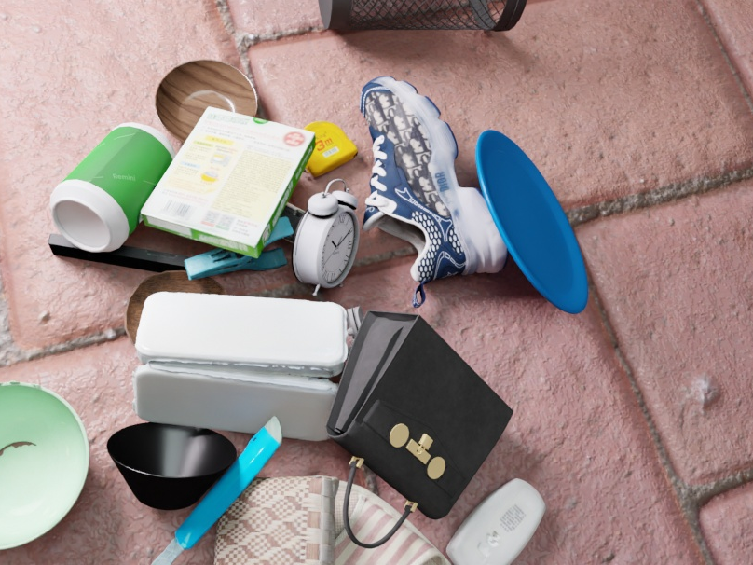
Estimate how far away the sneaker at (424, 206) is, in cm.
97.8
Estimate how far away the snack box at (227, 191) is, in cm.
91.7
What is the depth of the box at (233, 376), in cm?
87.0
